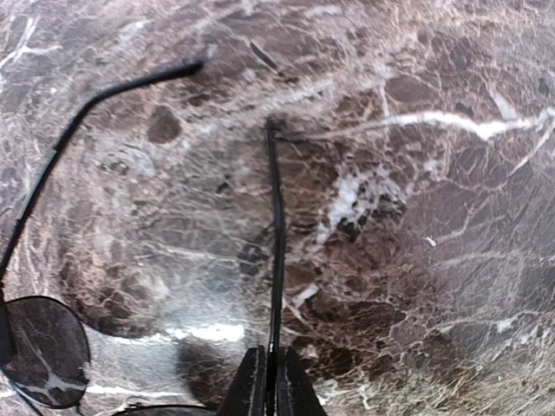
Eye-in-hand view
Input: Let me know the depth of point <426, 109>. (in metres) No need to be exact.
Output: 0.10 m from the camera.
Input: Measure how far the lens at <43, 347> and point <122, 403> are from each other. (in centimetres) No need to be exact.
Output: That's roughly 6 cm.
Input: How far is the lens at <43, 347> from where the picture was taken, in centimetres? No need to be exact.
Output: 14 cm or so.
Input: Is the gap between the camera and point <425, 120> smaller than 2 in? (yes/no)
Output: No
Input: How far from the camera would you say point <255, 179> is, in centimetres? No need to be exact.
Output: 11 cm or so.
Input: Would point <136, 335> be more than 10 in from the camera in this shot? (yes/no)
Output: No
